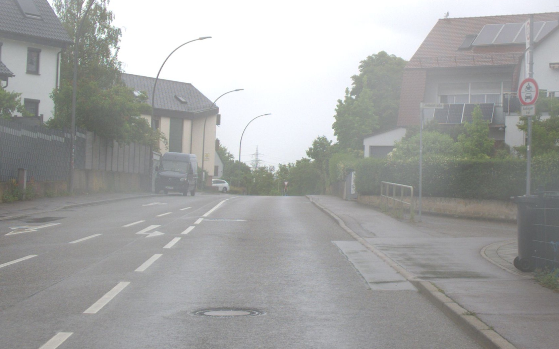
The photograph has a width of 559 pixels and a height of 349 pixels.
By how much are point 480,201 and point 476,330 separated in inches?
1144

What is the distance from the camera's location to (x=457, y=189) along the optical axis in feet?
129

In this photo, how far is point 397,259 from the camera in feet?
59.2

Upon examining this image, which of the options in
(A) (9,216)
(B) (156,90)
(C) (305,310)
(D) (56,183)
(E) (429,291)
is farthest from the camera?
(B) (156,90)

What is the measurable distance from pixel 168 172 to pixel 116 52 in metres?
12.1

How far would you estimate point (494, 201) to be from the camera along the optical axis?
127 feet

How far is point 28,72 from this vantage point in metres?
60.0

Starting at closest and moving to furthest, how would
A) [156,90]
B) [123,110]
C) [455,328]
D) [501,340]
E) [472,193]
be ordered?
1. [501,340]
2. [455,328]
3. [472,193]
4. [123,110]
5. [156,90]

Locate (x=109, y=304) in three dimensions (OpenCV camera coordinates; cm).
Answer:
(-179, 136, 1207)

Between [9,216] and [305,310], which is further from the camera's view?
[9,216]

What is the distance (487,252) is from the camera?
64.4 ft

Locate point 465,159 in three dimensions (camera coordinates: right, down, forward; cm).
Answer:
(635, -50, 3929)

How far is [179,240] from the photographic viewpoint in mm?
22198

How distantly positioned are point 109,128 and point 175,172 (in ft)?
44.9

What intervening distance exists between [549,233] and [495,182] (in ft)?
82.3

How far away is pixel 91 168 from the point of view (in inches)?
2032

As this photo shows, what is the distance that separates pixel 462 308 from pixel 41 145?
32053mm

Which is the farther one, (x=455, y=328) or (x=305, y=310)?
(x=305, y=310)

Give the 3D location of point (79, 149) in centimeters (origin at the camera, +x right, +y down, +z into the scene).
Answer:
(-849, -103, 4871)

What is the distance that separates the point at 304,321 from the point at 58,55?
52.4 m

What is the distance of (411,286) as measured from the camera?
14260 mm

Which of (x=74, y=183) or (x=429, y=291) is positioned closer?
(x=429, y=291)

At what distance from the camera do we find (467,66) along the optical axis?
62.2 meters
